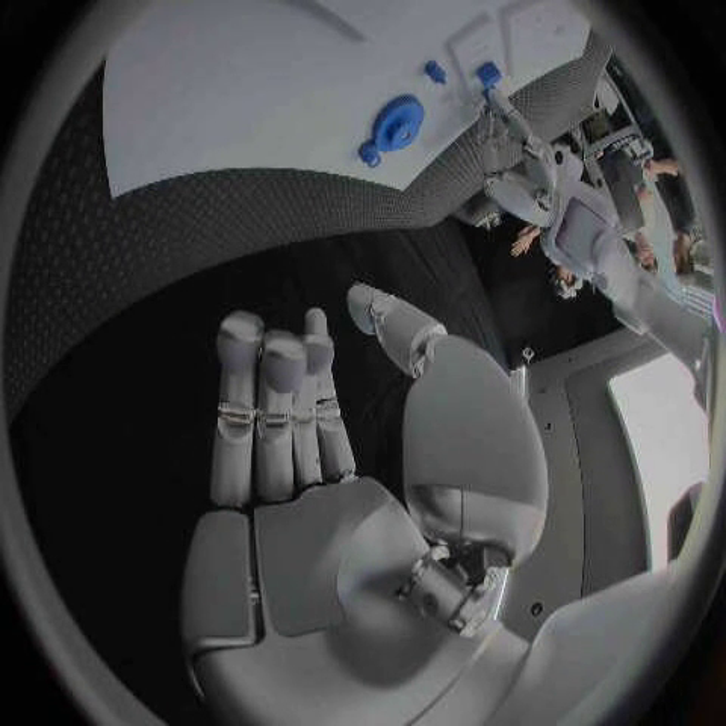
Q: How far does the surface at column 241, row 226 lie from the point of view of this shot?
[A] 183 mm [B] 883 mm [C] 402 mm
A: A
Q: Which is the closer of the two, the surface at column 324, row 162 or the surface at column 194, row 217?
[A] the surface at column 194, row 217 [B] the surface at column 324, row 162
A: A
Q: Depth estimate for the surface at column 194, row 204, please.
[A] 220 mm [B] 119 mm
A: B
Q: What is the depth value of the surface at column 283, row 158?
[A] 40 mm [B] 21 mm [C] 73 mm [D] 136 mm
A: D
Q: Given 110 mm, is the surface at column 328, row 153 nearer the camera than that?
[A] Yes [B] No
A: B
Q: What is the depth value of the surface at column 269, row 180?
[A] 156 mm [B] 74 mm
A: A
